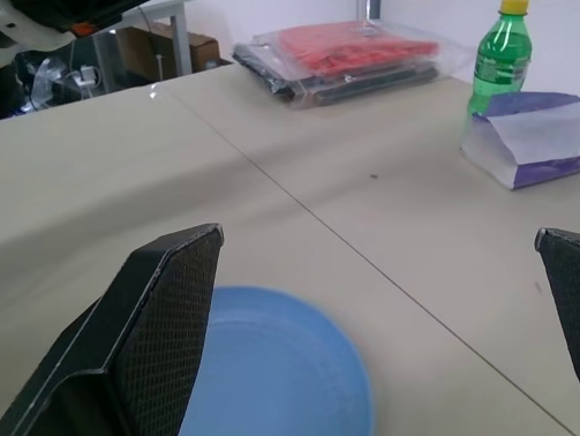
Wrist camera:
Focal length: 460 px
viewer distance to the surface at (89,224) (cm) = 47.6
the surface at (516,29) ↔ the surface at (8,34) distance (cm) = 53.6
small white-and-purple packet position in the image = (535,138)
